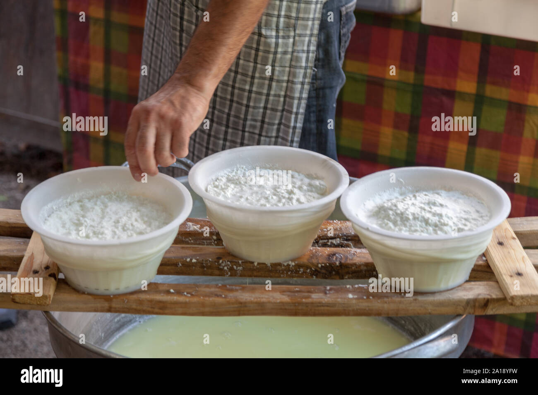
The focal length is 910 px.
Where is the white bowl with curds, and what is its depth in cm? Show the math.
Position in the image: (417, 248)
Opposite edges: (344, 215), (491, 232)
Size in pixels = √((491 − 344)² + (232 − 215)²) = 148 px
Actual size ≈ 17.2 cm
Depth = focal length × actual size / size in pixels = 910 × 17.2 / 148 = 105.8 cm
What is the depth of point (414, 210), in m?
1.077
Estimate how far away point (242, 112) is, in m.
1.444
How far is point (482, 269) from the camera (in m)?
1.123
